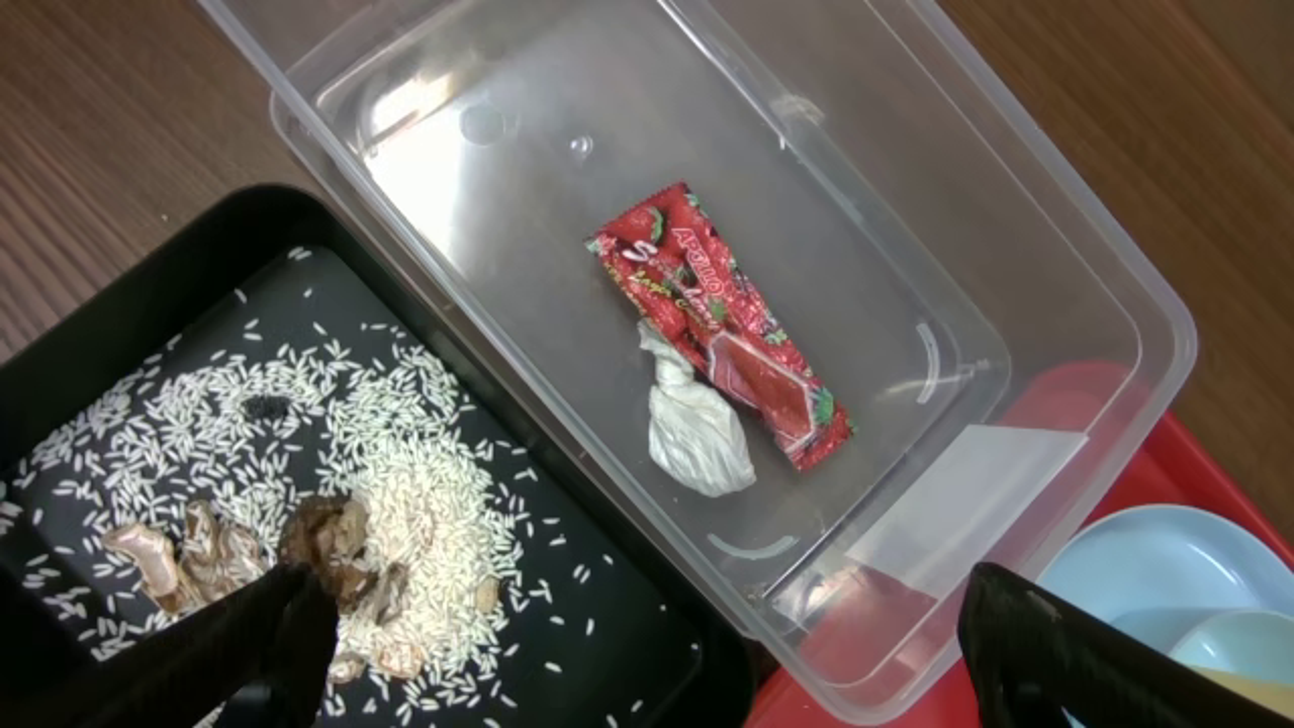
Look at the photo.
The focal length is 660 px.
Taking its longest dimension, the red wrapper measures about five inches.
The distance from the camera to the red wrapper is eleven inches.
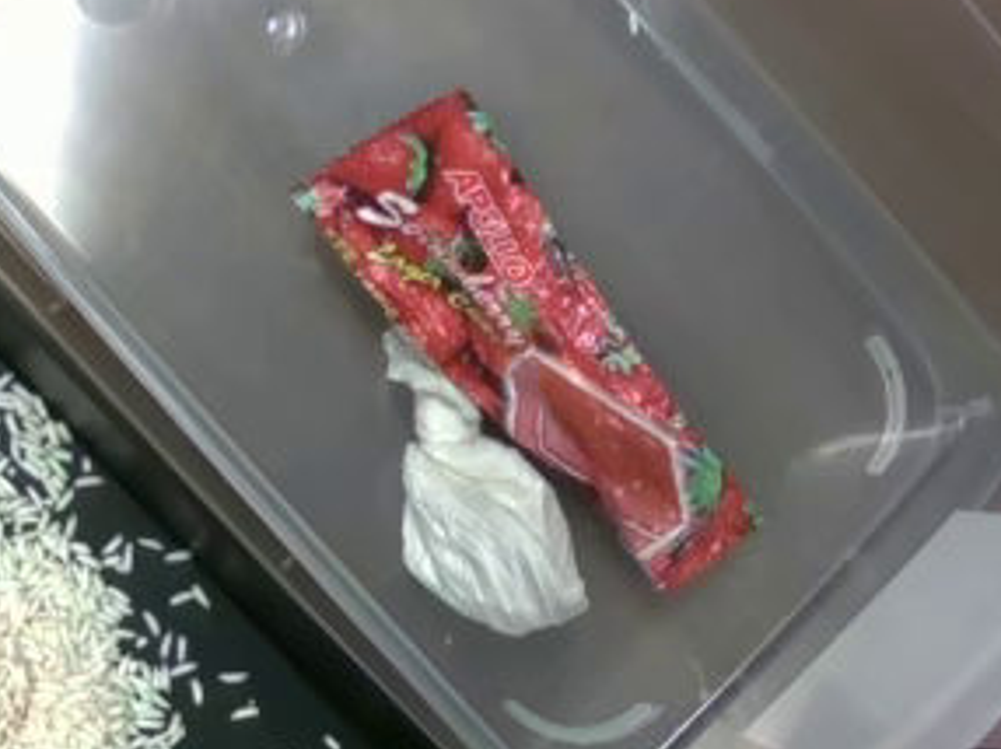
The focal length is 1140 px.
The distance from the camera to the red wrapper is eleven inches.
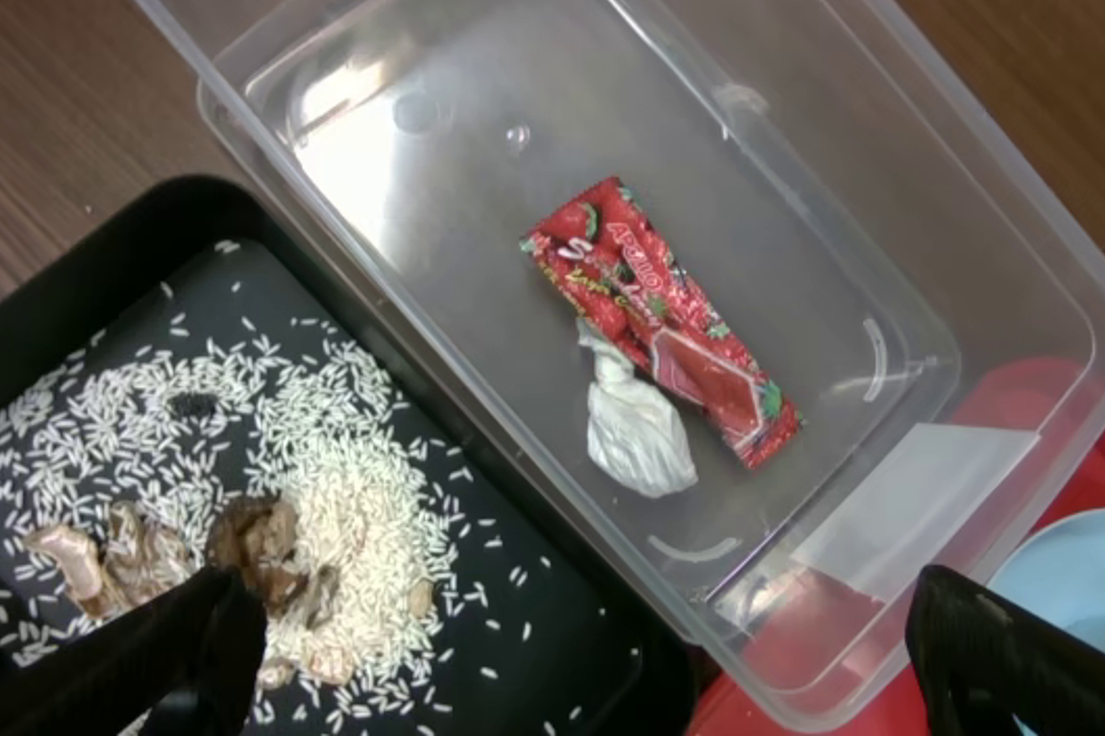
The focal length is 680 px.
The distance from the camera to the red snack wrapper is eleven inches.
